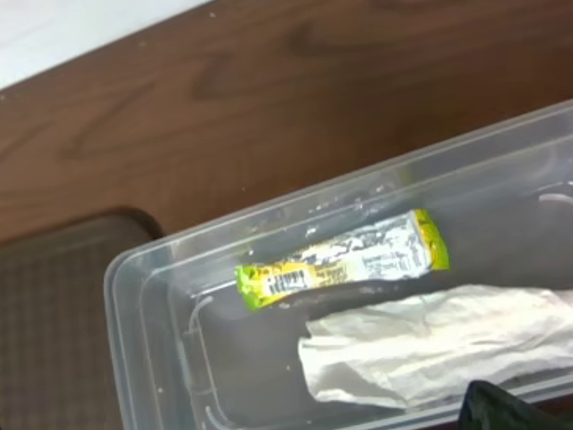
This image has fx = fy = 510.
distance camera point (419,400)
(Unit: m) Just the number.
0.329
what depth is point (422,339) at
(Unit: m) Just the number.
0.332
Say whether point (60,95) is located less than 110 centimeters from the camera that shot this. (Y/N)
Y
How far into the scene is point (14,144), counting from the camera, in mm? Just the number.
477
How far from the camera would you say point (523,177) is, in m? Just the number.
0.365
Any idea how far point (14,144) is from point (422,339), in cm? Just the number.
41.0
